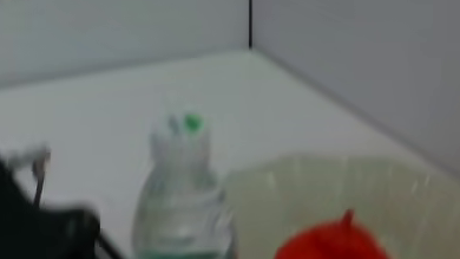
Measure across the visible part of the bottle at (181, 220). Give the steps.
True span ≈ 5.3 cm
Opposite edges: (133, 224), (231, 216)
Span in the image = sqrt((231 - 133)^2 + (224 - 216)^2) = 98 px
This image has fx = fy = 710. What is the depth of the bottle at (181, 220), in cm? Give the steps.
Depth = focal length * true span / span in the image = 710 * 5.3 / 98 = 38.4 cm
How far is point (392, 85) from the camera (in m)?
0.71
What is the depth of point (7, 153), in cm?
72.7
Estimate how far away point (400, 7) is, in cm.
67.7
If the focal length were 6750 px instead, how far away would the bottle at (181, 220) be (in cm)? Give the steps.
Depth = focal length * true span / span in the image = 6750 * 5.3 / 98 = 365.1 cm
